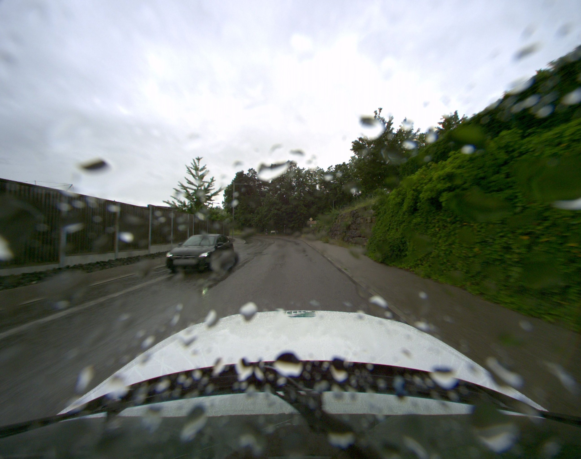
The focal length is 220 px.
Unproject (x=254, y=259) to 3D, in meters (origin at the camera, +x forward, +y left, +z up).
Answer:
(12.00, 2.23, -1.69)

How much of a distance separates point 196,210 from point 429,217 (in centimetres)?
2337

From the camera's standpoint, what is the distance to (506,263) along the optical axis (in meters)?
4.29

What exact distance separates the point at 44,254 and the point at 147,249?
5.32 m

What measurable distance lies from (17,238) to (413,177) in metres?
13.6

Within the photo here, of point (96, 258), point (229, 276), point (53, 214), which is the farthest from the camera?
point (96, 258)

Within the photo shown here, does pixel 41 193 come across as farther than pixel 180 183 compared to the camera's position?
No

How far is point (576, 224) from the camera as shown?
337 centimetres

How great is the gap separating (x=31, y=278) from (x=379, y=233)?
13.0 metres

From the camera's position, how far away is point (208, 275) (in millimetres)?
8740

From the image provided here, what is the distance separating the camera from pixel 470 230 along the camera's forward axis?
5.43m

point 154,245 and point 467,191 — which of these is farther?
point 154,245

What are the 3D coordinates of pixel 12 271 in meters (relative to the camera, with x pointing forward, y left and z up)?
(6.91, 8.97, -1.37)

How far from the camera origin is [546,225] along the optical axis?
3814 mm

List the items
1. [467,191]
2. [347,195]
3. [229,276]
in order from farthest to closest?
[347,195] → [229,276] → [467,191]

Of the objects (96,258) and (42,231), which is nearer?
(42,231)

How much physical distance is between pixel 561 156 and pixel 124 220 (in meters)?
15.6

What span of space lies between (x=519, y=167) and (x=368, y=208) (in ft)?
33.7

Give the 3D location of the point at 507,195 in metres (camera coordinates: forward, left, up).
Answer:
(4.59, -4.50, 0.69)

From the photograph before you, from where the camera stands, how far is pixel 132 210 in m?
11.9

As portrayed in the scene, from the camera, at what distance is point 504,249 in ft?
14.5

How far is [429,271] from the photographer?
6.20 m

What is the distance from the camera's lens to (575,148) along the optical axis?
12.1 ft
